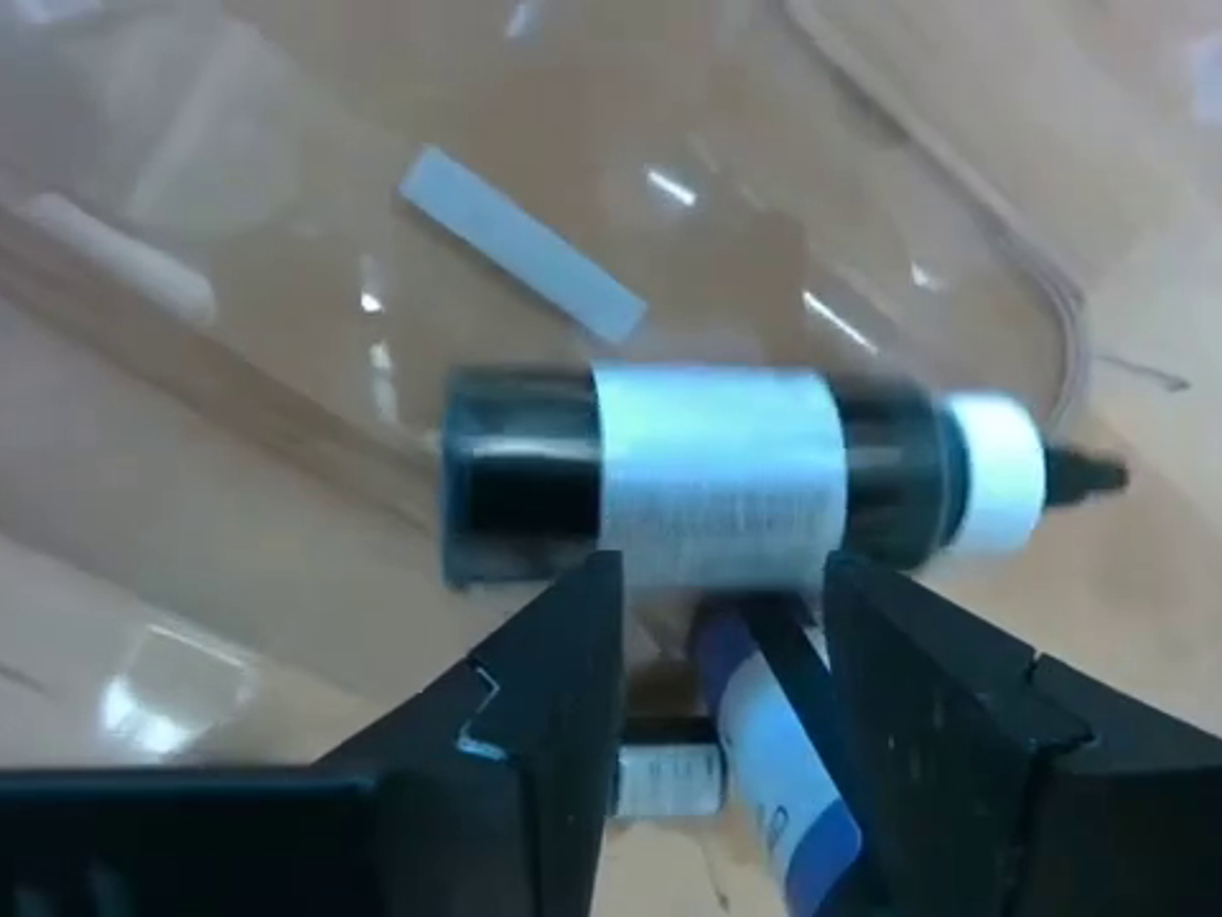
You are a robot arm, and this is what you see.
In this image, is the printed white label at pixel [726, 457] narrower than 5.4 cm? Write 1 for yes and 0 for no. 1
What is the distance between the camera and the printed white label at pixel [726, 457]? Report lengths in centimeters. 13.0
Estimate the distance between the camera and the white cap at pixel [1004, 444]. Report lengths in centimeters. 14.2
